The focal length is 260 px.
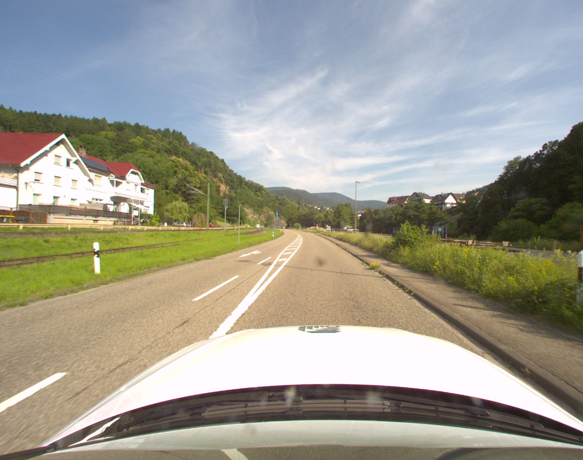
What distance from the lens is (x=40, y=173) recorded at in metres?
34.5

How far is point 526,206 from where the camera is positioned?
230ft

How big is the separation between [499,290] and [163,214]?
8582cm

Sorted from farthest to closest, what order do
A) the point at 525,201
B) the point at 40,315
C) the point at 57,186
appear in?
the point at 525,201
the point at 57,186
the point at 40,315

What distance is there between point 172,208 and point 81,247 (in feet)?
228

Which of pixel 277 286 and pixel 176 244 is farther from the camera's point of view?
pixel 176 244

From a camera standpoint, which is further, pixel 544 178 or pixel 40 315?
pixel 544 178

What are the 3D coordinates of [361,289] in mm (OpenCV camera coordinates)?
(1784, 1490, 6317)

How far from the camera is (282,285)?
719 cm

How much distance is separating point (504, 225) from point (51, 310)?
55815 millimetres

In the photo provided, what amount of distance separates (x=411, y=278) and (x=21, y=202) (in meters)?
42.7

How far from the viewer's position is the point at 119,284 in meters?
8.12

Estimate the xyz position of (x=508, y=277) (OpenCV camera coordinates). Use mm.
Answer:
(3967, 851, 4309)

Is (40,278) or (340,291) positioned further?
(40,278)

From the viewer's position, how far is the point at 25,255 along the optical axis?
13.3 m

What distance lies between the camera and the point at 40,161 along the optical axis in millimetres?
34461

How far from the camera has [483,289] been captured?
5.01 meters

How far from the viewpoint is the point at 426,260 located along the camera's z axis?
8.11 m

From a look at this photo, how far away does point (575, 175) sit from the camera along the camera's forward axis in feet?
193

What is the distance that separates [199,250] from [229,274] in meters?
9.10

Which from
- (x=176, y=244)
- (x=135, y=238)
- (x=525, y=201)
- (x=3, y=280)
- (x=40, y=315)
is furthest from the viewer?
(x=525, y=201)

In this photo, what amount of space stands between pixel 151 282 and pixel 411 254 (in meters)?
9.63

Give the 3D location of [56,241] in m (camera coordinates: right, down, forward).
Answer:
(-13.90, 0.67, 16.80)
